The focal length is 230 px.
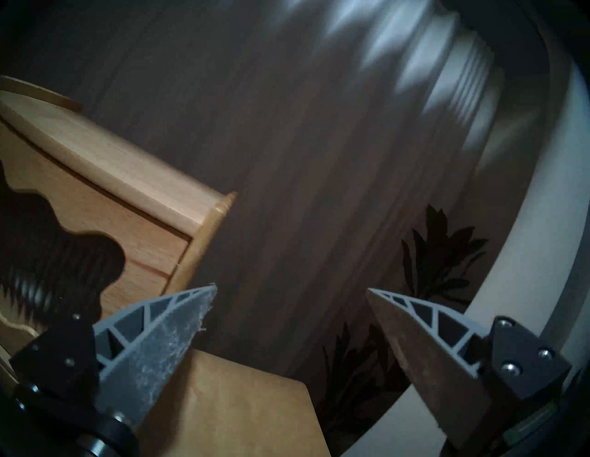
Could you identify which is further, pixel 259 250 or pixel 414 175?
pixel 414 175

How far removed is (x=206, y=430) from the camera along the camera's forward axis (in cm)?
34.1

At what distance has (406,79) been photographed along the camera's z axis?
110.3 cm

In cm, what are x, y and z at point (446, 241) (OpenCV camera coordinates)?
(71.0, 6.9, 96.3)

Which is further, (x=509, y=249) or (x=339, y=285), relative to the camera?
(x=339, y=285)

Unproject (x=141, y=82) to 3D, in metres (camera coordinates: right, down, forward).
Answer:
(-0.621, -0.599, 0.801)

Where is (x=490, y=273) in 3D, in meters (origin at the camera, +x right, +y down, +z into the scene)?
(0.538, 0.128, 0.527)

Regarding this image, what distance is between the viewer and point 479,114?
49.36 inches

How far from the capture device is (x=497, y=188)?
1123mm

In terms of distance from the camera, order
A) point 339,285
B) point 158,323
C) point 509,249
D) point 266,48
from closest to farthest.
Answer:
point 158,323 < point 509,249 < point 266,48 < point 339,285

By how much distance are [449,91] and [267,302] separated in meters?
1.622

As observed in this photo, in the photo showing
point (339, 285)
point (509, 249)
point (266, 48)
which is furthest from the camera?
point (339, 285)

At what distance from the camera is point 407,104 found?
3.708 feet

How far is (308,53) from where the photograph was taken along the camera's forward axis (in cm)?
95.9

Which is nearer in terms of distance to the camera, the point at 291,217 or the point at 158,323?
the point at 158,323

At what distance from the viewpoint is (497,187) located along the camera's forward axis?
1.123 m

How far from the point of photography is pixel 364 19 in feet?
3.215

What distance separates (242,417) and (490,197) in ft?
5.092

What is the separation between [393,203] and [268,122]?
782mm

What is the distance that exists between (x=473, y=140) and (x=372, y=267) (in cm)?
108.4

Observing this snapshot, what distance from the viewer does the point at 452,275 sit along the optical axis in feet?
3.351

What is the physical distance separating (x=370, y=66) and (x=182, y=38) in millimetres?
899

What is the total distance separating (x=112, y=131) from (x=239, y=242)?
2.364 ft
